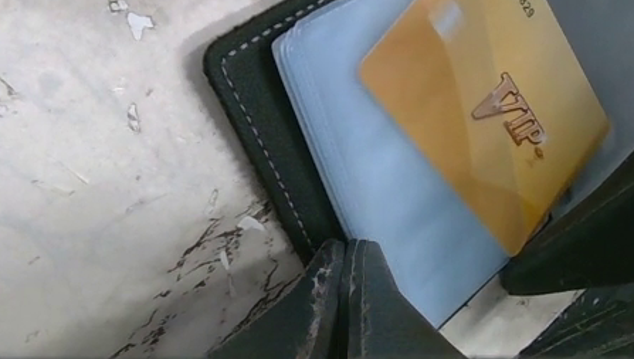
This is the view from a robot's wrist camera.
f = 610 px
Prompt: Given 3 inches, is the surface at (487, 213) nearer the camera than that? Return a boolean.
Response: False

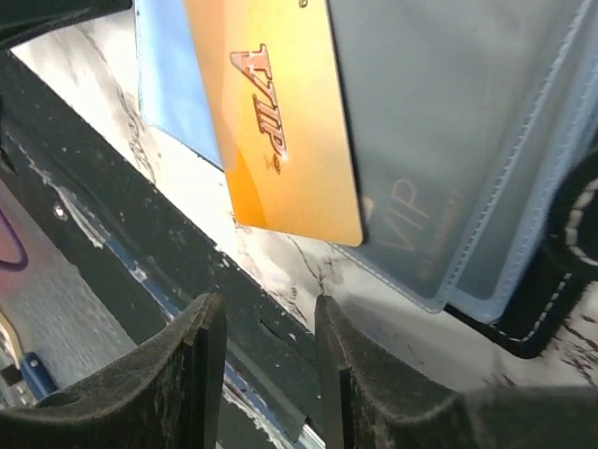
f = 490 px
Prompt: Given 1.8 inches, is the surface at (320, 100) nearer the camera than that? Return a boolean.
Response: False

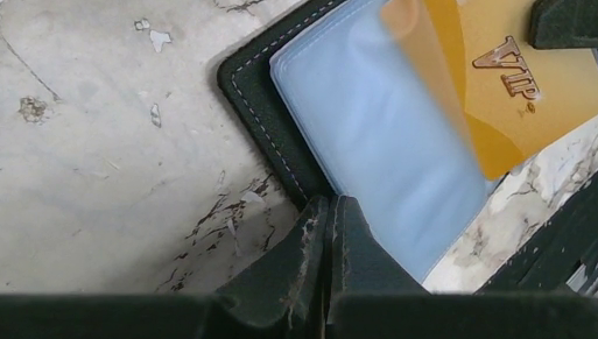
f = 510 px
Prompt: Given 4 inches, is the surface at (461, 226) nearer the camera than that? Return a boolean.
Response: False

